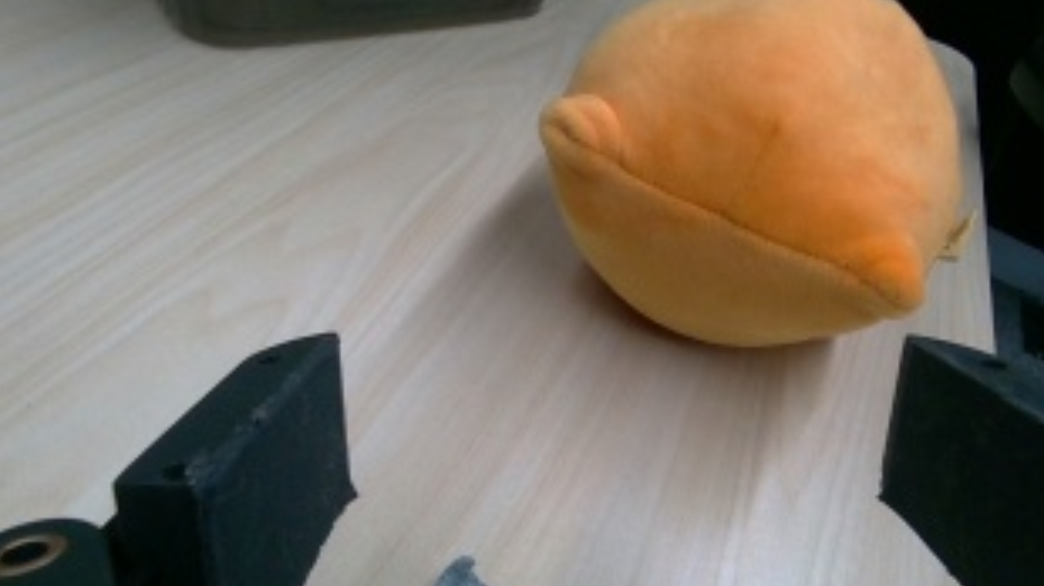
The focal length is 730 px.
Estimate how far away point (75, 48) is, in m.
0.298
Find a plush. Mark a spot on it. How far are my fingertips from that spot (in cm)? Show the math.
Where the fingertips would meet: at (614, 375), depth ≈ 11.4 cm
Plush: at (752, 129), depth ≈ 18.7 cm
Ahead = object depth - fingertip depth = 18.7 - 11.4 = 7.3 cm
Right of the fingertips ≈ 4.2 cm
Down from the fingertips ≈ -5.8 cm
Distance = sqrt(ahead^2 + right^2 + down^2) = sqrt(7.3^2 + 4.2^2 + (-5.8)^2) = 10.2 cm
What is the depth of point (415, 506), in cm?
19.2
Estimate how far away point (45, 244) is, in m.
0.226
